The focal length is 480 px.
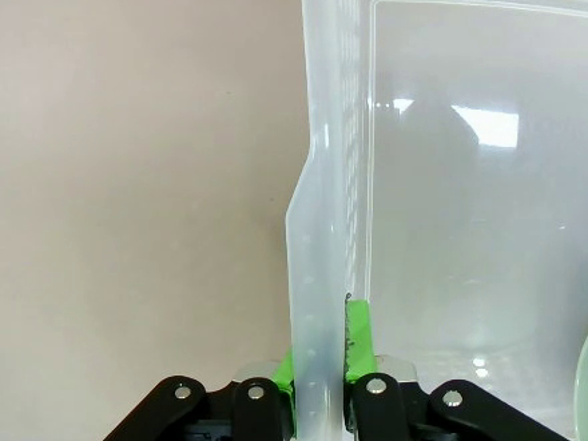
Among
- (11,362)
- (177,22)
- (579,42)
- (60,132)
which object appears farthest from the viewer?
(11,362)

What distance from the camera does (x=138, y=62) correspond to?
224 mm

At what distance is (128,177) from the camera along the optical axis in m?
0.247

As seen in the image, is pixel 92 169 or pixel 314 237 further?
pixel 92 169

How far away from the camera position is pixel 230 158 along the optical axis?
22.8 cm

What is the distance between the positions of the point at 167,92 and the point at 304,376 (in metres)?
0.160

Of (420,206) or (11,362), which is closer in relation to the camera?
(420,206)

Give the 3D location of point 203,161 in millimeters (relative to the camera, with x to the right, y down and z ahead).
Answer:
(-44, -29, 232)

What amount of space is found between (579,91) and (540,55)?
2.4 cm

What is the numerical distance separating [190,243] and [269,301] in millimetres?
51

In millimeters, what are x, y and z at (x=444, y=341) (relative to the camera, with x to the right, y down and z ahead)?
(76, 63, 235)

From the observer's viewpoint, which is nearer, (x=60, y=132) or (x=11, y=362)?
(x=60, y=132)

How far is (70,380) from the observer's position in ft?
1.054

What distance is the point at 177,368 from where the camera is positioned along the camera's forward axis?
28.3 cm

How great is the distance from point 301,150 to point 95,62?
0.120 m

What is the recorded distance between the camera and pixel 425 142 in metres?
0.203

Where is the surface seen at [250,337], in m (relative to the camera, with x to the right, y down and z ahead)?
(-0.024, 0.064, 0.260)

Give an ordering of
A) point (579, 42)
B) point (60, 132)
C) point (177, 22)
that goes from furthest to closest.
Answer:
point (60, 132) → point (177, 22) → point (579, 42)

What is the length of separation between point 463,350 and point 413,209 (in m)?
0.082

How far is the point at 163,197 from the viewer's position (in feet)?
0.803

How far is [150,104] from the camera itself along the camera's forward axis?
9.03 inches

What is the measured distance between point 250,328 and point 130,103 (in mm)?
134

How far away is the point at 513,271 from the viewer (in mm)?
216
